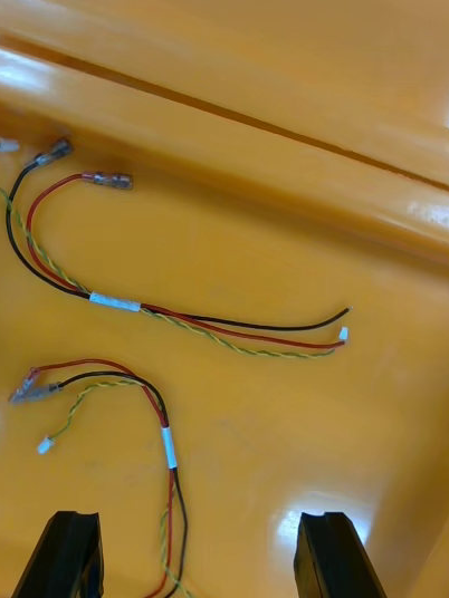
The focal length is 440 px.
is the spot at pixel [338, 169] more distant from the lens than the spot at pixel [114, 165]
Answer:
no
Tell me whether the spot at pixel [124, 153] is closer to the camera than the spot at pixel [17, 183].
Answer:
yes
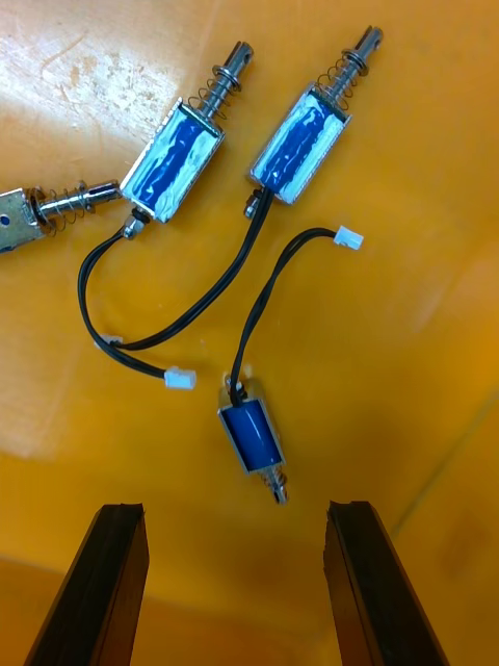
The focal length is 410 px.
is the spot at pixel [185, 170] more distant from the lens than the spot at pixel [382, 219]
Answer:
no
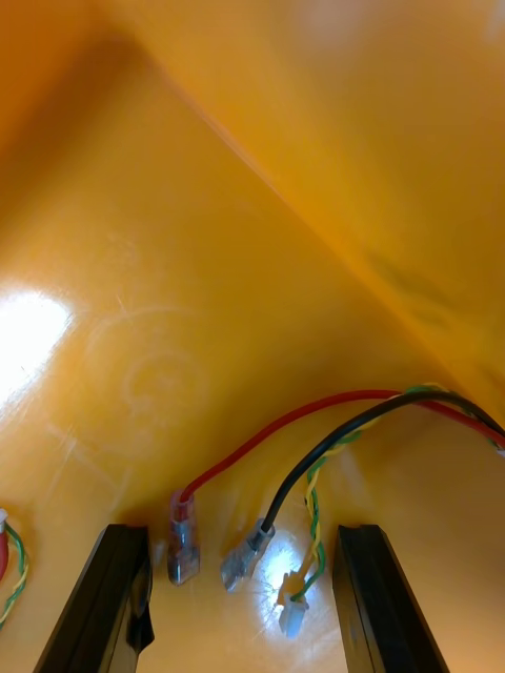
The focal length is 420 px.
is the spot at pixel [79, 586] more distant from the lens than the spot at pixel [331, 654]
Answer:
no
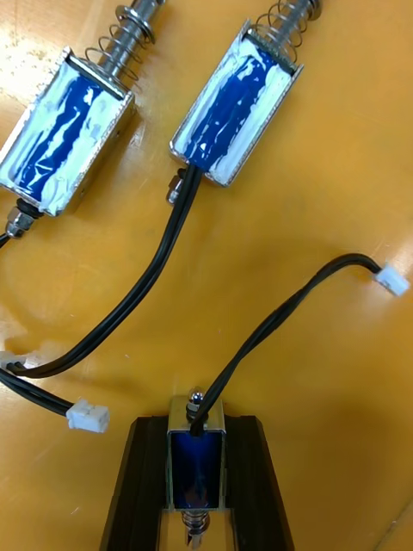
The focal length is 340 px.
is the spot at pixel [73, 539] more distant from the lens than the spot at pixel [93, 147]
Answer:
yes
